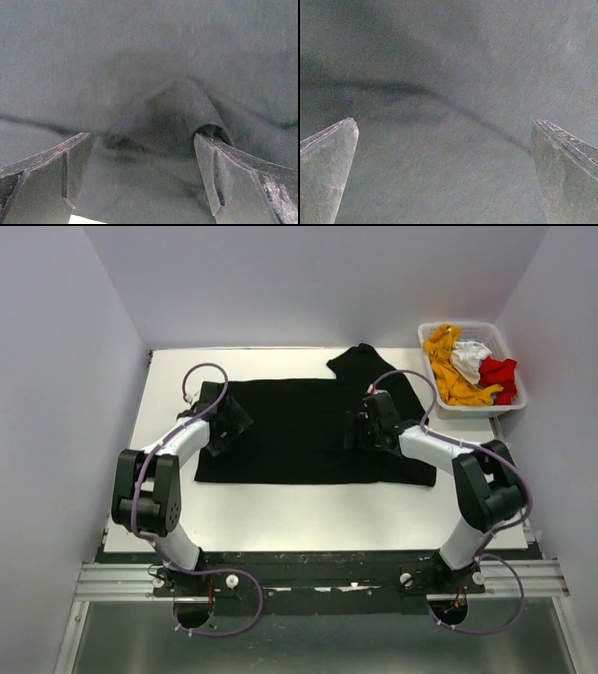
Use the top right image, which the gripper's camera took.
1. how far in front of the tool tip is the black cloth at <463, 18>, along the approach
6.3 centimeters
